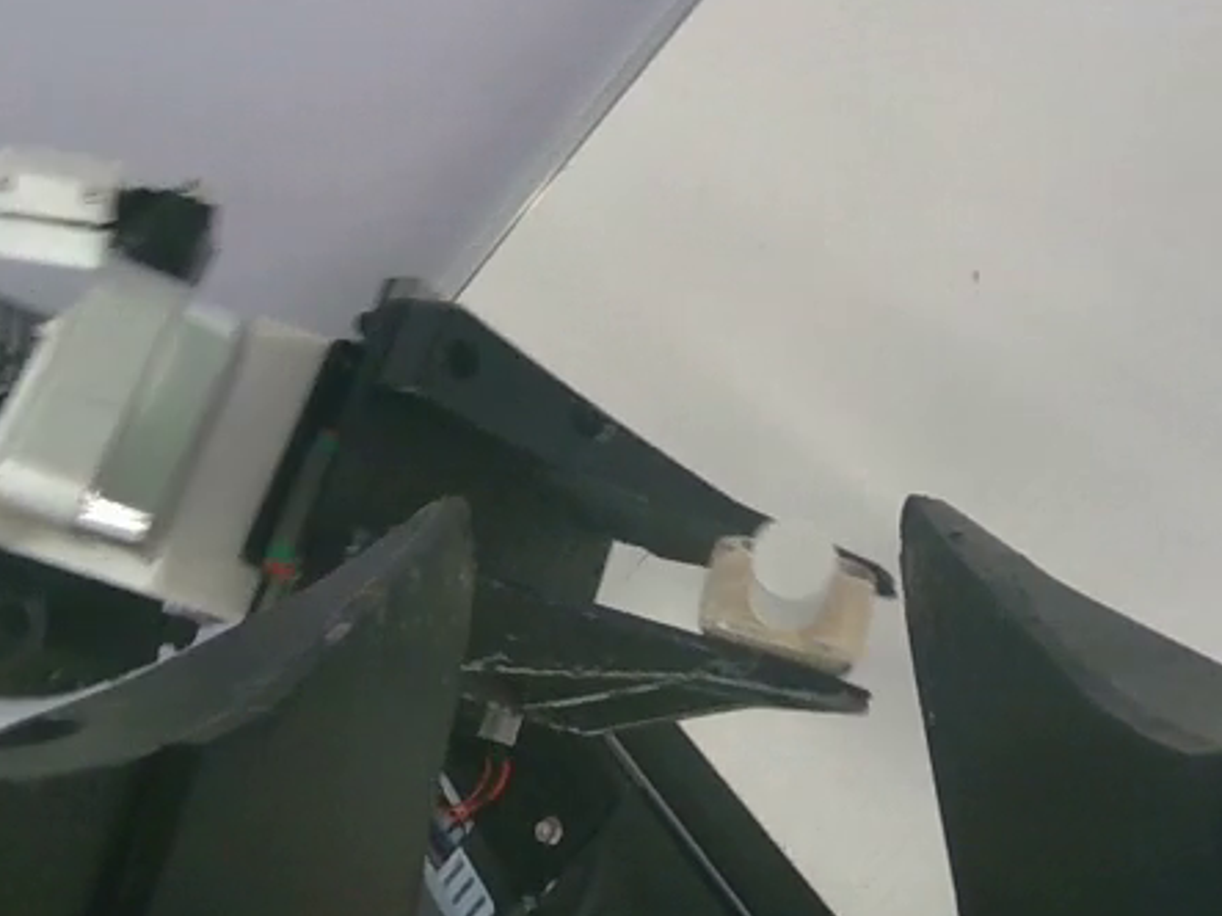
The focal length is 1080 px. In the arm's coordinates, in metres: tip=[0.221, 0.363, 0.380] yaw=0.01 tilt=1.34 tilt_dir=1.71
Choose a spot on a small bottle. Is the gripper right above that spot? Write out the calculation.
Small bottle: at (782, 594)
Spot straight below the gripper: (1117, 756)
Gap right in the picture ~ -0.020 m
Gap up in the picture ~ 0.008 m
Picture right, in the arm's axes = (cos(yaw), sin(yaw)) = (cos(0.01), sin(0.01)) = (1.000, 0.010)
Picture up, in the arm's axes = (-sin(yaw), cos(yaw)) = (-0.010, 1.000)
Move = gap right * picture right + gap up * picture up = -0.020 * (1.000, 0.010) + 0.008 * (-0.010, 1.000) = (-0.020, 0.008) m
Goal = tip + move = (0.221, 0.363) + (-0.020, 0.008) = (0.201, 0.371) m
Length of the move = sqrt((-0.020)**2 + 0.008**2) = 0.022 m
Lined up (within 0.02 m)? 0.022 >= 0.02, so no
